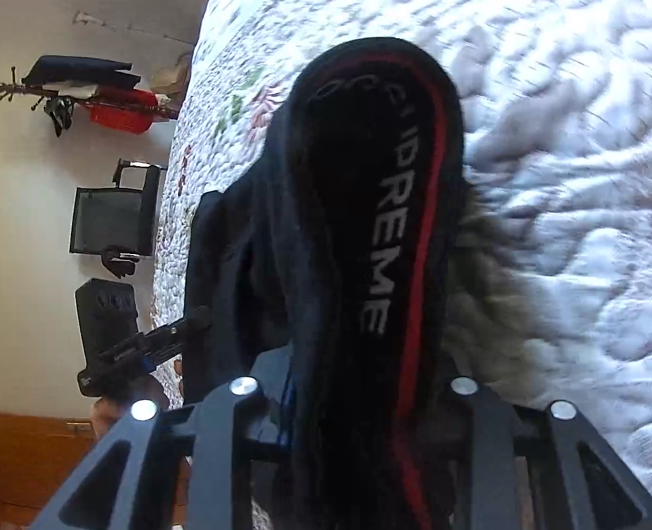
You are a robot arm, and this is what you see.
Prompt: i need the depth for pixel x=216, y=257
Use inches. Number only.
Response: 11.0

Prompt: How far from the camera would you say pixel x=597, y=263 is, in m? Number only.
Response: 0.070

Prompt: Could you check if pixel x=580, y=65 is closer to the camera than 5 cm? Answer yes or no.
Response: no

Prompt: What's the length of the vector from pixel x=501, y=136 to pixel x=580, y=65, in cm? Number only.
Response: 3.9

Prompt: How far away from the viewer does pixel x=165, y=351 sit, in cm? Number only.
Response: 29.2

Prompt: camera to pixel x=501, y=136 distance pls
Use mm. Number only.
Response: 95

